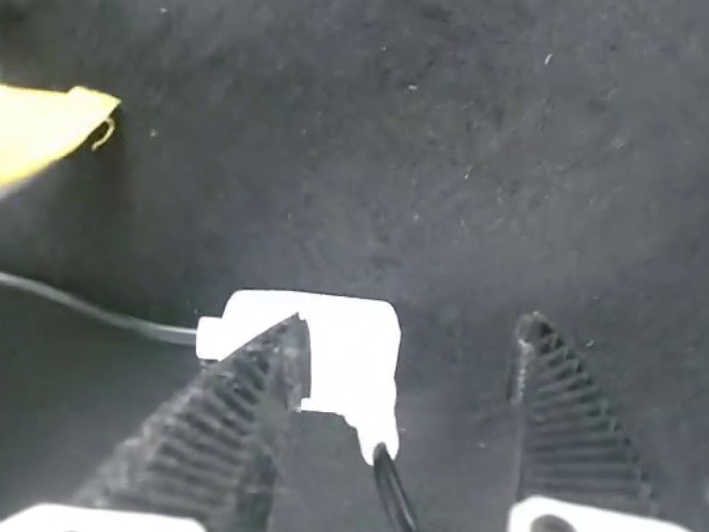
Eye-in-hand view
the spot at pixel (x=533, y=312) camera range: 183 mm
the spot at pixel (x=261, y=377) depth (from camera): 109 mm
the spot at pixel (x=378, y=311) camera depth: 178 mm
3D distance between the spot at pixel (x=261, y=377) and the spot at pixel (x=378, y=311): 74 mm
